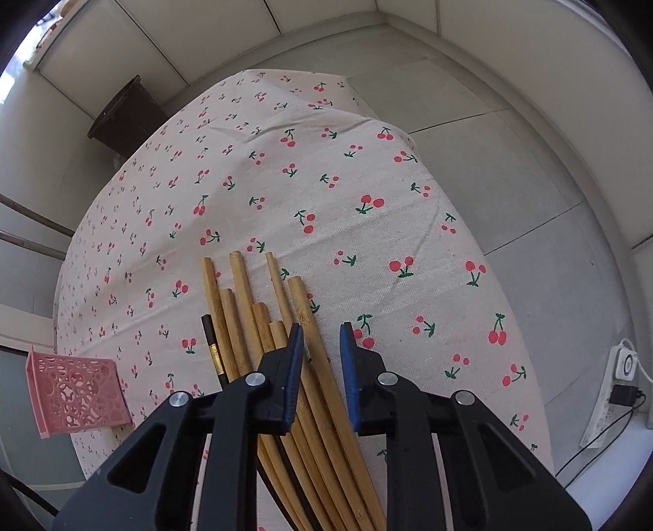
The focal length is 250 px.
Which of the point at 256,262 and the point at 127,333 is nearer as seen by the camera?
the point at 256,262

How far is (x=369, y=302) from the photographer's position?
134mm

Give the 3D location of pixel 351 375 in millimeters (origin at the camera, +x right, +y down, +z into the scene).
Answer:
(10, 36, 82)

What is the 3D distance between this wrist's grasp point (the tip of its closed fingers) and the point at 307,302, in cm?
2.4

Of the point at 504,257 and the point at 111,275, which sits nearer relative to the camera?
the point at 111,275

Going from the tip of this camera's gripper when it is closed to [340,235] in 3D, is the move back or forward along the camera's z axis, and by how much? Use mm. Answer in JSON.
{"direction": "forward", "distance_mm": 20}

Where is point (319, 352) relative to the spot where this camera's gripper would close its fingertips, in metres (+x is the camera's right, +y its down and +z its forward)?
(-0.002, 0.008, 0.002)

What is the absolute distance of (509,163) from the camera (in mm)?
382

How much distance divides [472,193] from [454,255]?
14.17 inches

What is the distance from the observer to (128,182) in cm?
24.4

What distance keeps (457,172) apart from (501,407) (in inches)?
17.38

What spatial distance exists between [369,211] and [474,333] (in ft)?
0.306

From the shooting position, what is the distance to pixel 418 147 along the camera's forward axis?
44.5cm

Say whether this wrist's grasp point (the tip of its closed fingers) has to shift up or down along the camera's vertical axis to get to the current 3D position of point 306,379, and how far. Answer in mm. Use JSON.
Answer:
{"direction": "down", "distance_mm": 23}

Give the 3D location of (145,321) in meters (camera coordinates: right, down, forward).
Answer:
(-0.154, 0.045, 0.177)

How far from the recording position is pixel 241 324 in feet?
0.496

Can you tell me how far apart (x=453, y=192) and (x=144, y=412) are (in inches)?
21.31

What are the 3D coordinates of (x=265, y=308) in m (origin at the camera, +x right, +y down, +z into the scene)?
(-0.034, 0.023, 0.148)

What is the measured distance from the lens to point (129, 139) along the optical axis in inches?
21.43

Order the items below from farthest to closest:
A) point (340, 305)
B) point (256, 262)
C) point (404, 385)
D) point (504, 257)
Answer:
point (504, 257) > point (256, 262) > point (340, 305) > point (404, 385)

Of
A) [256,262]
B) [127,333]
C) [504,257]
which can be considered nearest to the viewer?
[256,262]

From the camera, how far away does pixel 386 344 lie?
12.5 centimetres

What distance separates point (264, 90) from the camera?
20.1cm

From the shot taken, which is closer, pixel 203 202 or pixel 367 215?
pixel 367 215

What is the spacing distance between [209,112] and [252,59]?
0.802 m

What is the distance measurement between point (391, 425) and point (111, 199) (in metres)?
0.394

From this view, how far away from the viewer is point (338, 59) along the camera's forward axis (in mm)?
614
